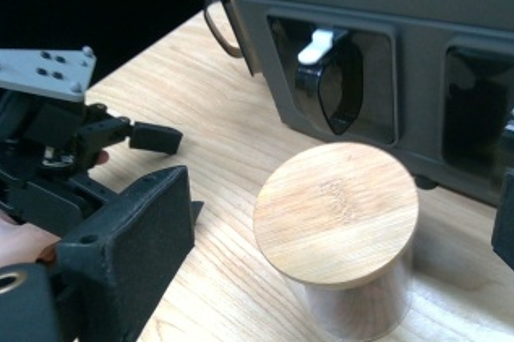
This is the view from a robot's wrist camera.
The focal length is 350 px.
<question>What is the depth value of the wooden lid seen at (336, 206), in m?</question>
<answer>Approximately 0.141 m.</answer>
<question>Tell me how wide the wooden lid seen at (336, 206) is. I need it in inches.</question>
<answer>Probably around 2.5 in.</answer>
